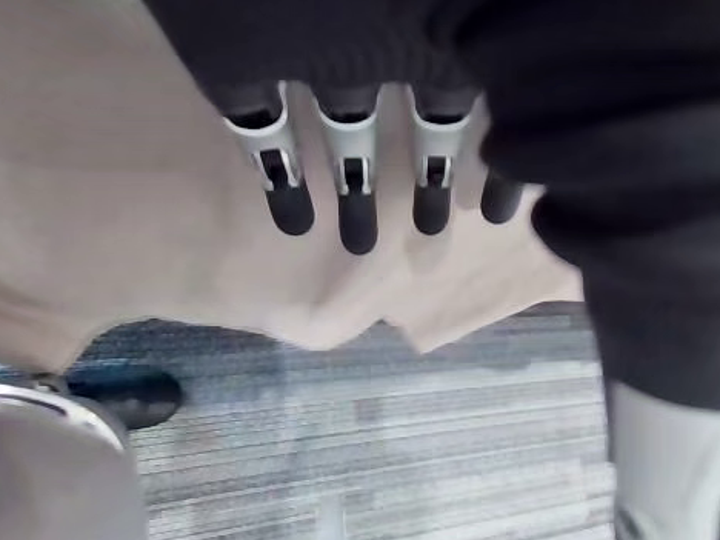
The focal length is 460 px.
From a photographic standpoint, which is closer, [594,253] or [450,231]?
[594,253]

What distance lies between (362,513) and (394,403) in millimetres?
134

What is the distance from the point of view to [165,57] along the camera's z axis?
0.489ft

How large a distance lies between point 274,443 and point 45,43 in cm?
48.5

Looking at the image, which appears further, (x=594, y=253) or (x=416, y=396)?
(x=416, y=396)

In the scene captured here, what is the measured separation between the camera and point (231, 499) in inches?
20.71

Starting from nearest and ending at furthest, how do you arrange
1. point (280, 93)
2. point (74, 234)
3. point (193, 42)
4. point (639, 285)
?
point (639, 285)
point (193, 42)
point (280, 93)
point (74, 234)

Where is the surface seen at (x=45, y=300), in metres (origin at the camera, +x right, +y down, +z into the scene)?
(-0.106, 0.011, 0.167)

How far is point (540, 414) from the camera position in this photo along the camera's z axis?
2.014 feet

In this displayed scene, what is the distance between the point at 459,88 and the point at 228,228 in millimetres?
110

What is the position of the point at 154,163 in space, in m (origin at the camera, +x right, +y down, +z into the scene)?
(-0.065, -0.034, 0.156)

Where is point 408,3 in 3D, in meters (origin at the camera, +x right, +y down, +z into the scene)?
(0.007, -0.034, 0.062)

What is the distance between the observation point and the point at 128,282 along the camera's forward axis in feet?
0.56

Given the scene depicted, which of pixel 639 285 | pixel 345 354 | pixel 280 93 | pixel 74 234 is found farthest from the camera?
pixel 345 354

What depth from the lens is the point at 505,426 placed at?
602 mm

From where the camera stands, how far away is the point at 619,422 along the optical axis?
7.0cm

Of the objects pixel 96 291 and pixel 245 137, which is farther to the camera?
pixel 96 291

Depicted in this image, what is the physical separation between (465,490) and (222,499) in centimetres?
29.5

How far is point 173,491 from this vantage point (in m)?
0.52

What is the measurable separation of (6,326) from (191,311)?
0.06m

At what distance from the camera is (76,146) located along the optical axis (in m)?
0.15

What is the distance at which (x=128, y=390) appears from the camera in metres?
0.51

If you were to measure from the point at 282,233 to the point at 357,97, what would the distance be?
0.243ft
